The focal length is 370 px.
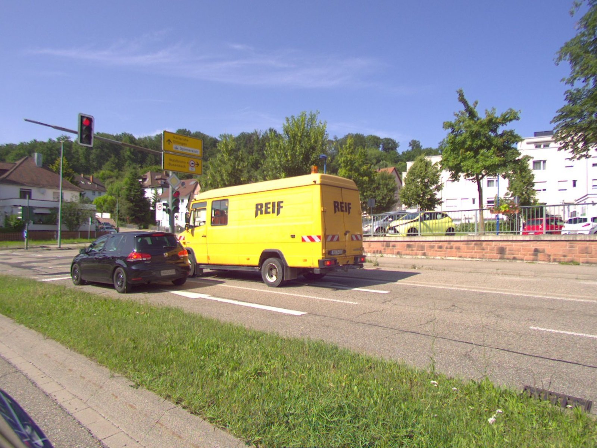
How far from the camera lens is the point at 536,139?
51.1m

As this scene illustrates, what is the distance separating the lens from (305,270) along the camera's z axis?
10556 millimetres

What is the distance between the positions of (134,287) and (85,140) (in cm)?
1011

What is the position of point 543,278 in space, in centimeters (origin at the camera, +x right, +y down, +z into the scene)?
(657, 142, 987)

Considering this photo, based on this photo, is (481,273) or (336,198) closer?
(336,198)

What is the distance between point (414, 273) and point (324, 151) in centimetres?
1161

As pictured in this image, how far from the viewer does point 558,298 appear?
23.9 ft

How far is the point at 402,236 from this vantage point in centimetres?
1619

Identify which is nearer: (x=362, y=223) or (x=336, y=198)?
(x=336, y=198)

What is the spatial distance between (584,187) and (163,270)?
5394 centimetres

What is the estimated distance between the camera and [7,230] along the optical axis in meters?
43.7

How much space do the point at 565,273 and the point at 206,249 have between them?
10.2 metres

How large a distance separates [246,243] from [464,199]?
51.5 m

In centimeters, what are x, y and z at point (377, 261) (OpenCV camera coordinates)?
(294, 136, 1372)

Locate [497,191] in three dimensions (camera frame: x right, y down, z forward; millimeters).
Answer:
(28286, -4488, 52281)

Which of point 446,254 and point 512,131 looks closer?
point 446,254

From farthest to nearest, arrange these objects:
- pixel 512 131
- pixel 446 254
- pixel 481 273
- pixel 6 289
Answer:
1. pixel 512 131
2. pixel 446 254
3. pixel 481 273
4. pixel 6 289

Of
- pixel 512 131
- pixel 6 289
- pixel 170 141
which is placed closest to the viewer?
pixel 6 289

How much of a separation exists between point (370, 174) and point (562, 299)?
20.4 metres

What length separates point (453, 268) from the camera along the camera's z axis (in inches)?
478

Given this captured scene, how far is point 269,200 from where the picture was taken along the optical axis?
383 inches

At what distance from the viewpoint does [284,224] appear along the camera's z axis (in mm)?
9350

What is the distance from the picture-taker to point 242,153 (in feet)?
108
